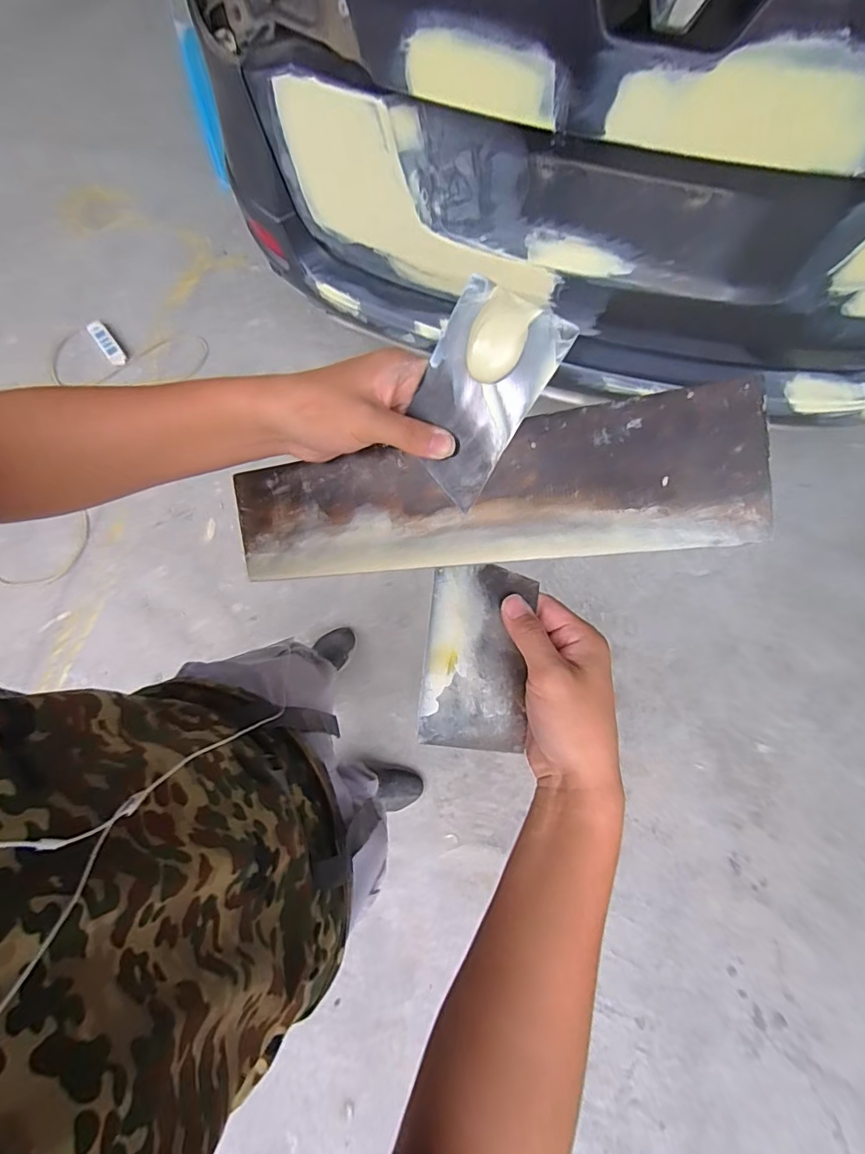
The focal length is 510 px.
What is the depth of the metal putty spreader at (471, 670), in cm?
34.9
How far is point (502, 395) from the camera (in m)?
0.317
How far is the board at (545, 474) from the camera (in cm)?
34.3
